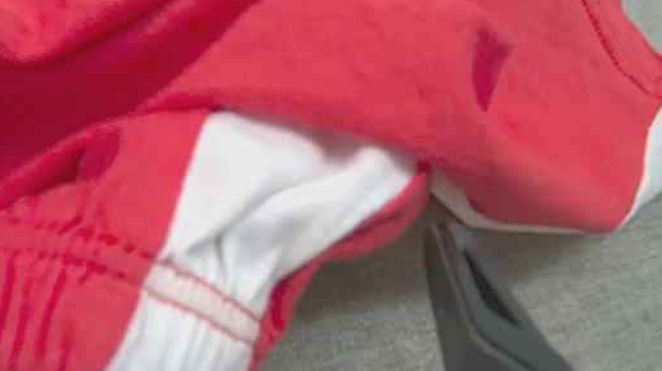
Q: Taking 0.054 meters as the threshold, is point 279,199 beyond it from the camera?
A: Yep.
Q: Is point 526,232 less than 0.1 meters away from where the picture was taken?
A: Nope.
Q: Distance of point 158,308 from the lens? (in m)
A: 0.071
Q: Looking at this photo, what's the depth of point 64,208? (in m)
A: 0.076
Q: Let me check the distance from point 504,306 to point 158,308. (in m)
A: 0.047
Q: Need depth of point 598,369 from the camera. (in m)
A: 0.147
